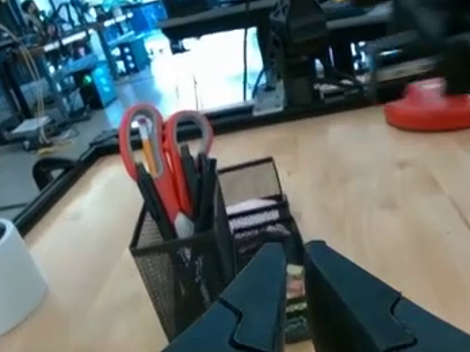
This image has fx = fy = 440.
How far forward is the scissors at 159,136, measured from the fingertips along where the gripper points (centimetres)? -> 20.8
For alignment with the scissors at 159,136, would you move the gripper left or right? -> left
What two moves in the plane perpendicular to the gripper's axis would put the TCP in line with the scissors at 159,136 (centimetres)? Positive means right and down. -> (-7.5, 2.1)
